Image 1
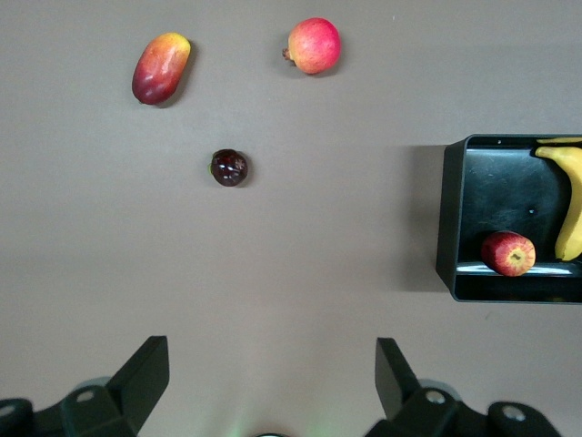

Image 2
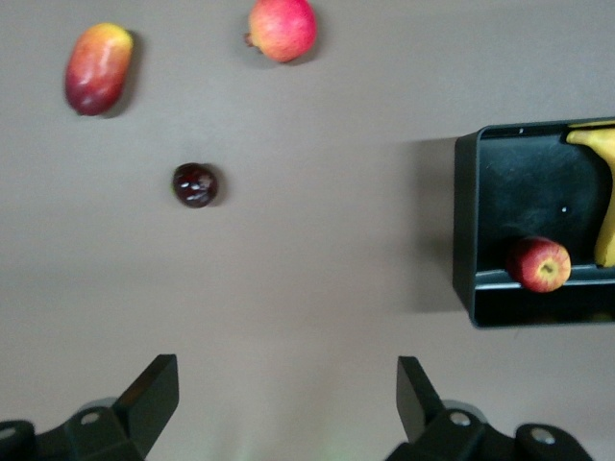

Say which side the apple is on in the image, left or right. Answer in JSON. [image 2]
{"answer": "right"}
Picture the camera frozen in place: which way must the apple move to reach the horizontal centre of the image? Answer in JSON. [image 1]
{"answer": "left"}
